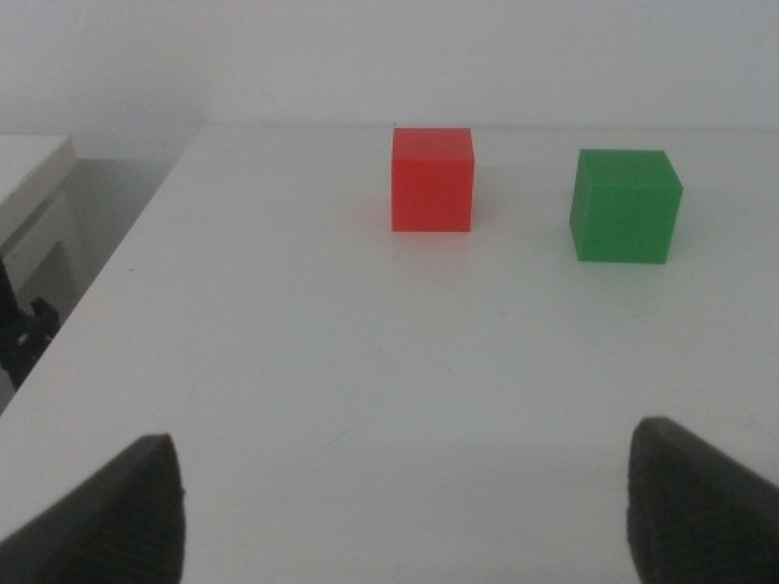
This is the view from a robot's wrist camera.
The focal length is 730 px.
**If a robot wrongly reported which side of the green cube near (x=627, y=205) the red cube near (x=434, y=179) is on, what did it report, left or right?**
right

**Which side of the green cube near (x=627, y=205), right or left as the camera sees it, would you poke so that it slides closer to the red cube near (x=434, y=179)?**
right

